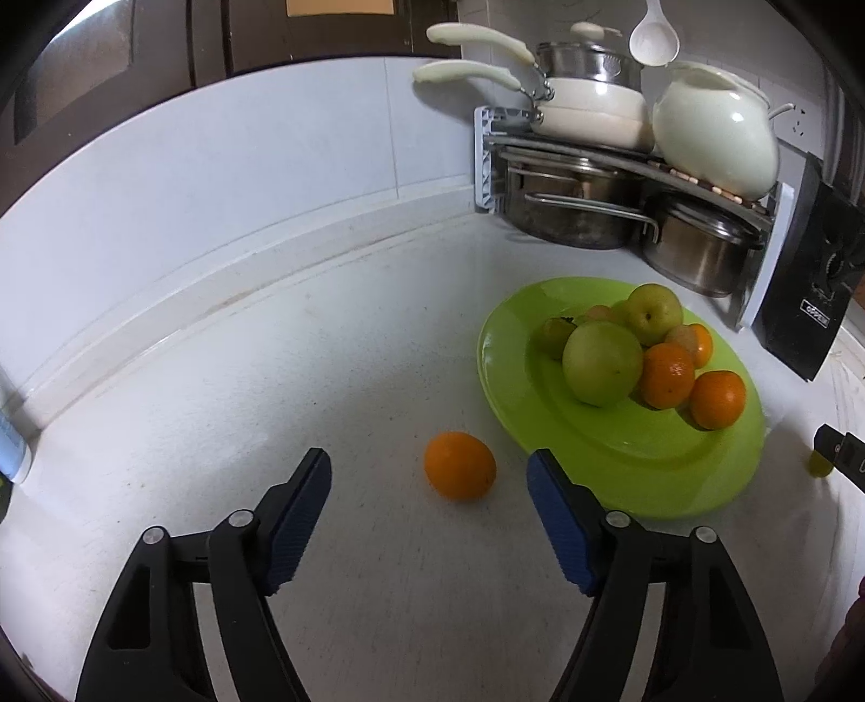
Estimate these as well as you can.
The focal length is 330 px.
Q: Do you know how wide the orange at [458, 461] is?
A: Approximately 33 mm.
